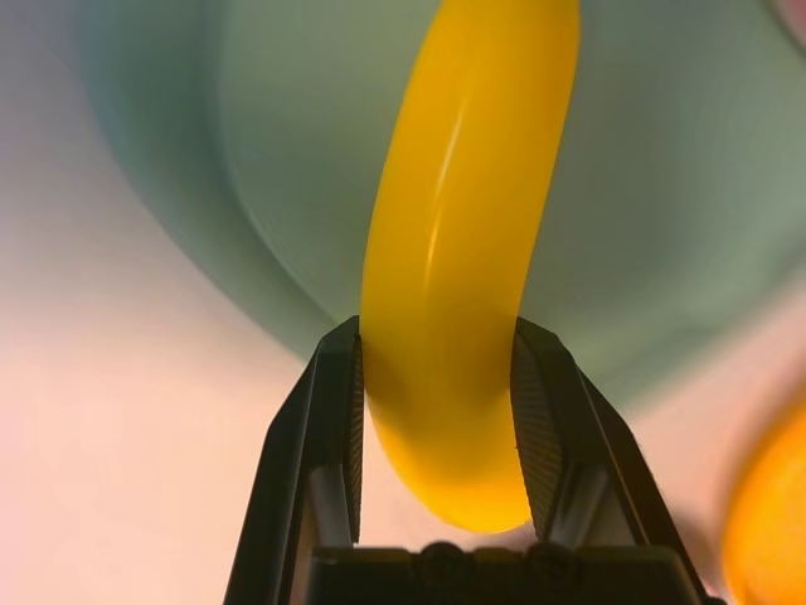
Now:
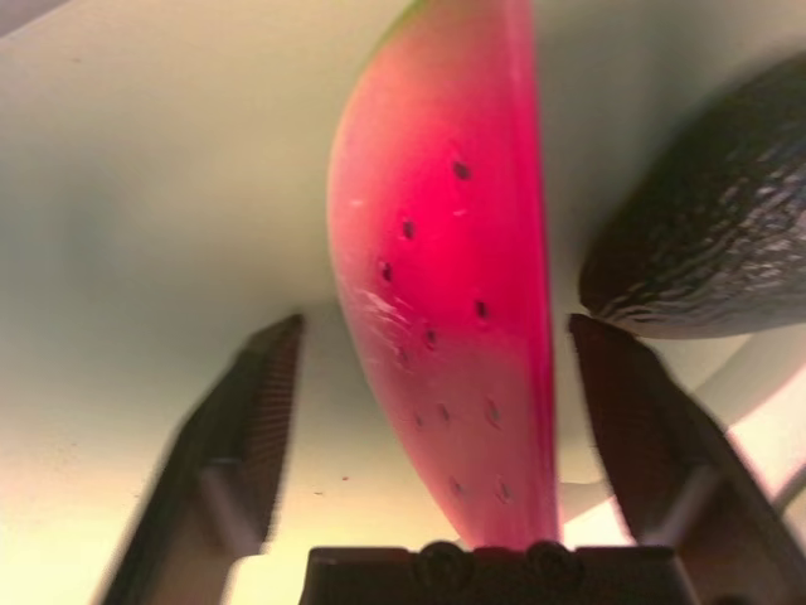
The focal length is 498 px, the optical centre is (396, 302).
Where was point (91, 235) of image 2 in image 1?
out of view
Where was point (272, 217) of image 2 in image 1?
out of view
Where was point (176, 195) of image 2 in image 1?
out of view
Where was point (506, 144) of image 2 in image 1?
out of view
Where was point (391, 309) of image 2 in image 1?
moved
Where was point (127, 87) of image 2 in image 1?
out of view
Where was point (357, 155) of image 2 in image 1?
out of view
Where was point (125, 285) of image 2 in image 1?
out of view
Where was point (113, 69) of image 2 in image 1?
out of view
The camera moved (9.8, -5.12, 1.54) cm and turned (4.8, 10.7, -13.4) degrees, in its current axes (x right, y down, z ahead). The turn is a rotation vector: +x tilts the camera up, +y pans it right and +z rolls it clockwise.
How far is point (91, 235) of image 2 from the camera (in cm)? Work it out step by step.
Same point in image 1: out of view, so can't triangulate
Estimated depth ~ 10.6 cm
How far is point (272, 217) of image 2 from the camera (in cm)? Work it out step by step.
Same point in image 1: out of view, so can't triangulate
Estimated depth ~ 11.2 cm
